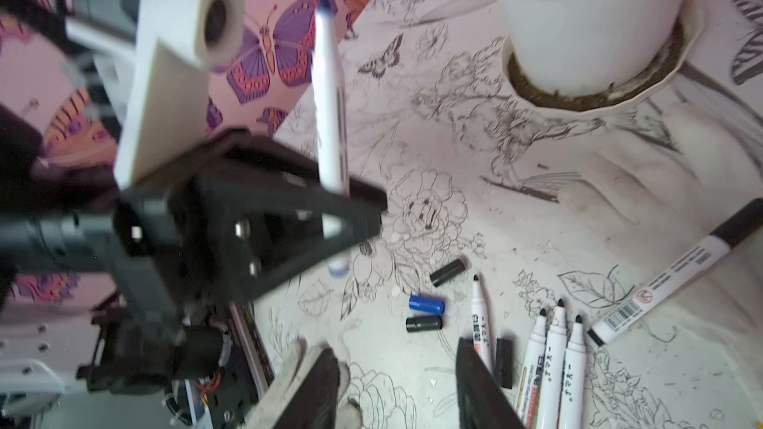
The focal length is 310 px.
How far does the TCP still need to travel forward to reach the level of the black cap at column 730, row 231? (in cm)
10.9 cm.
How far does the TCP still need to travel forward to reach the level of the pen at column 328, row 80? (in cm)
6.6 cm.
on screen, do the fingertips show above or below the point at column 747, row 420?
Above.
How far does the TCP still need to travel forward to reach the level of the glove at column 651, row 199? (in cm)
15.1 cm.
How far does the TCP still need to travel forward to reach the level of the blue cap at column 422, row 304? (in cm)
16.1 cm.
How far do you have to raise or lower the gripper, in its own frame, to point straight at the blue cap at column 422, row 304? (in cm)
13.8 cm down.
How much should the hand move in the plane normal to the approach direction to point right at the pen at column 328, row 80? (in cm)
2.8 cm to the left and 7.1 cm up.
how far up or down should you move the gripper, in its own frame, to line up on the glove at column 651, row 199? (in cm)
2.3 cm down.
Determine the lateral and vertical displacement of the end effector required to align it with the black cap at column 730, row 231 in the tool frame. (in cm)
22.0 cm to the right and 2.3 cm down.
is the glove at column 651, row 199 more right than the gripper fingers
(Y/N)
Y.
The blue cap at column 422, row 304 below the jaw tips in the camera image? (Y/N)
N.
